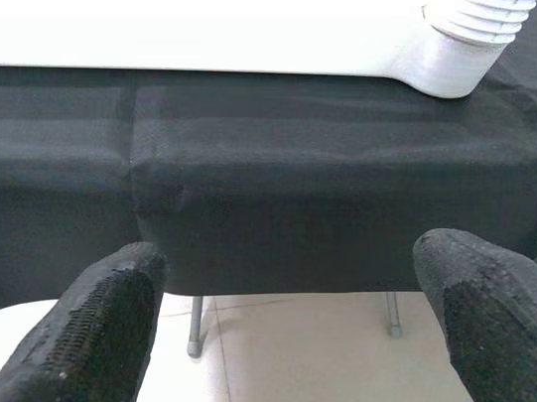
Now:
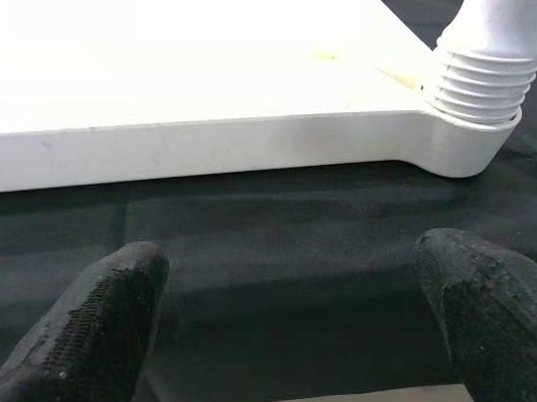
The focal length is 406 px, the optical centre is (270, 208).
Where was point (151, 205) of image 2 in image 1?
[157, 92]
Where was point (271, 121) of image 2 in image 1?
[278, 21]
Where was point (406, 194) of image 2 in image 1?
[396, 105]
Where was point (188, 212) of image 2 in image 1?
[192, 101]
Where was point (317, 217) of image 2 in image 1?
[312, 117]
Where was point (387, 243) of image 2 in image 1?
[374, 145]
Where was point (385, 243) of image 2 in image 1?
[373, 145]
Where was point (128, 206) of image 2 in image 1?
[136, 90]
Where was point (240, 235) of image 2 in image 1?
[240, 125]
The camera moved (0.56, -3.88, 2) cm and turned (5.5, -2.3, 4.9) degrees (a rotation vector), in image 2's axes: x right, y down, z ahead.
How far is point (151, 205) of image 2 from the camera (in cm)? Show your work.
Match in image 1: (157, 92)
Lens distortion: small
Corrected for the turn = (157, 92) rotated by (-5.5, 2.3, -4.9) degrees = (169, 143)
Disparity in y = 143 - 205 = -62 px
Pixels from centre = 143 - 208 = -65 px
Depth = (focal length · move down - pixels from centre · move ahead) / disparity = (406 · (-3.88) - (-65) · 2) / (-62) = (-1575.28 - (-130)) / (-62) = -1445.28 / (-62) = 23.3 cm
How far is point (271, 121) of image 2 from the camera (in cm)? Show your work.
Match in image 1: (278, 21)
Lens distortion: small
Corrected for the turn = (278, 21) rotated by (-5.5, 2.3, -4.9) degrees = (280, 66)
Disparity in y = 66 - 121 = -55 px
Pixels from centre = 66 - 208 = -142 px
Depth = (focal length · move down - pixels from centre · move ahead) / disparity = (406 · (-3.88) - (-142) · 2) / (-55) = (-1575.28 - (-284)) / (-55) = -1291.28 / (-55) = 23.5 cm
